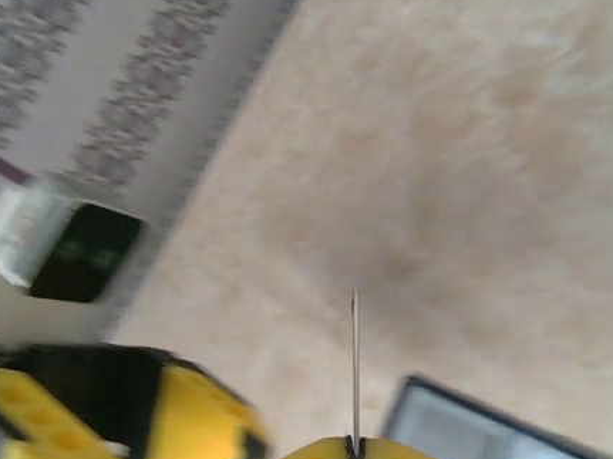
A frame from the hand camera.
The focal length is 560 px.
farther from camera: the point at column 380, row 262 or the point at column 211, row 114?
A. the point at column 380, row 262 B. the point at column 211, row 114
B
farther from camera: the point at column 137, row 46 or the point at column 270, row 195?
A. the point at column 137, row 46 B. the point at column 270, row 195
A
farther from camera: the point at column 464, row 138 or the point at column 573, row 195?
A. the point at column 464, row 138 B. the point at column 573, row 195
A
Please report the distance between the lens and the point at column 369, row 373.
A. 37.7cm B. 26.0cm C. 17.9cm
A
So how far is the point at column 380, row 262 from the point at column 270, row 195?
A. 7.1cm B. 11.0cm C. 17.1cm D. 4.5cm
C
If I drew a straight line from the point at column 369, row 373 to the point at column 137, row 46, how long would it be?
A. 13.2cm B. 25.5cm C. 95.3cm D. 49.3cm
D
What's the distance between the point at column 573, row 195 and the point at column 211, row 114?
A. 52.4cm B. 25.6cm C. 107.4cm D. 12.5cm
A
